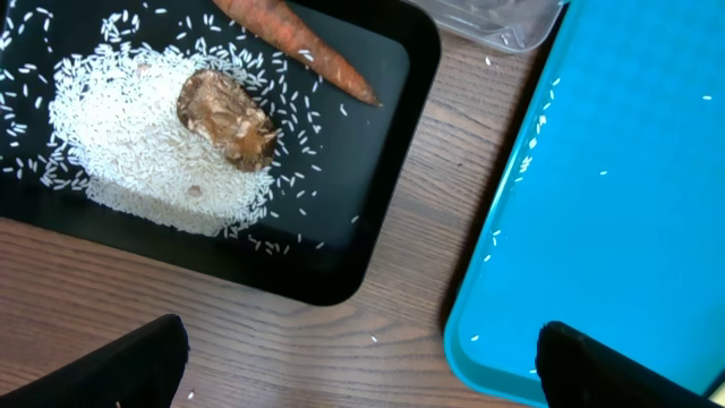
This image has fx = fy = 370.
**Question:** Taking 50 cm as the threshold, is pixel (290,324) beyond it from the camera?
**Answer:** No.

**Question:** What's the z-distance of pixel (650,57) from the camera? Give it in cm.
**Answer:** 26 cm.

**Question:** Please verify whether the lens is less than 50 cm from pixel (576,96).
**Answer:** Yes.

